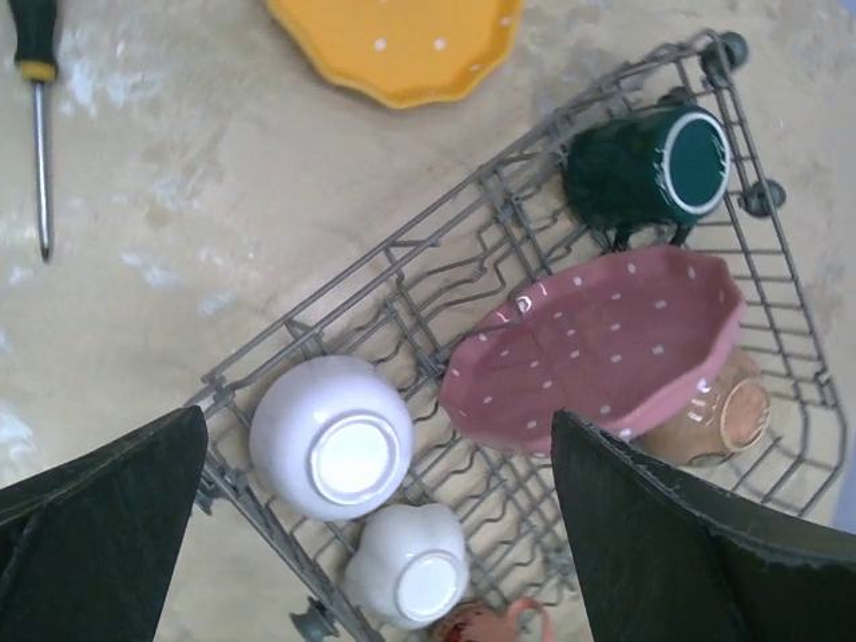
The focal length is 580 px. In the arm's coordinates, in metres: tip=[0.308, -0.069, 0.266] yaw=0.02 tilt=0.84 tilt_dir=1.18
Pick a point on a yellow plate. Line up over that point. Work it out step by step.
Yellow plate: pixel (407, 50)
Spot straight below the gripper: (230, 328)
Offset right in the picture ≈ 0.118 m
Offset up in the picture ≈ 0.191 m
Picture right, in the arm's axes = (cos(yaw), sin(yaw)) = (cos(0.02), sin(0.02)) = (1.000, 0.020)
Picture up, in the arm's axes = (-sin(yaw), cos(yaw)) = (-0.020, 1.000)
Move = offset right · picture right + offset up · picture up = 0.118 · (1.000, 0.020) + 0.191 · (-0.020, 1.000) = (0.114, 0.193) m
Goal = tip + move = (0.308, -0.069) + (0.114, 0.193) = (0.422, 0.124) m
Length of the move = √(0.114² + 0.193²) = 0.224 m
Lined up before moving (within 0.02 m)? 0.224 ≥ 0.02, so no
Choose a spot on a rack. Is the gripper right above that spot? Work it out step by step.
Rack: pixel (498, 234)
Spot straight below the gripper: (230, 328)
Offset right in the picture ≈ 0.205 m
Offset up in the picture ≈ 0.068 m
Picture right, in the arm's axes = (cos(yaw), sin(yaw)) = (cos(0.02), sin(0.02)) = (1.000, 0.020)
Picture up, in the arm's axes = (-sin(yaw), cos(yaw)) = (-0.020, 1.000)
Move = offset right · picture right + offset up · picture up = 0.205 · (1.000, 0.020) + 0.068 · (-0.020, 1.000) = (0.204, 0.072) m
Goal = tip + move = (0.308, -0.069) + (0.204, 0.072) = (0.512, 0.003) m
Length of the move = √(0.204² + 0.072²) = 0.216 m
Lined up (within 0.02 m)? 0.216 ≥ 0.02, so no
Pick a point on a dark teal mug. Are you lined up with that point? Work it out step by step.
Dark teal mug: pixel (650, 159)
Spot straight below the gripper: (230, 328)
Offset right in the picture ≈ 0.265 m
Offset up in the picture ≈ 0.117 m
Picture right, in the arm's axes = (cos(yaw), sin(yaw)) = (cos(0.02), sin(0.02)) = (1.000, 0.020)
Picture up, in the arm's axes = (-sin(yaw), cos(yaw)) = (-0.020, 1.000)
Move = offset right · picture right + offset up · picture up = 0.265 · (1.000, 0.020) + 0.117 · (-0.020, 1.000) = (0.263, 0.122) m
Goal = tip + move = (0.308, -0.069) + (0.263, 0.122) = (0.571, 0.053) m
Length of the move = √(0.263² + 0.122²) = 0.290 m
Lined up (within 0.02 m)? 0.290 ≥ 0.02, so no
